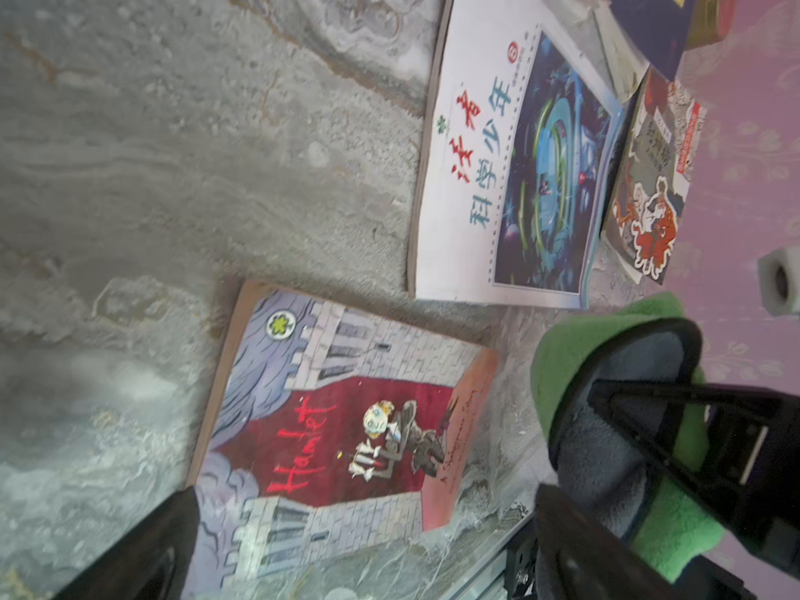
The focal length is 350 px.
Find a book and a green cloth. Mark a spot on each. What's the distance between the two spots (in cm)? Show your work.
Book: at (348, 397), depth ≈ 18.4 cm
Green cloth: at (678, 534), depth ≈ 18.6 cm
Gap across the image ≈ 18.9 cm
Depth gap = 18.6 - 18.4 = 0.2 cm
Distance = √(gap across the image² + depth gap²) = √(18.9² + 0.2²) = 18.9 cm
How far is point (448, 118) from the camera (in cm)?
20.2
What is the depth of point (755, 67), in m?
0.467
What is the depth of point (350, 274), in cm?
18.1
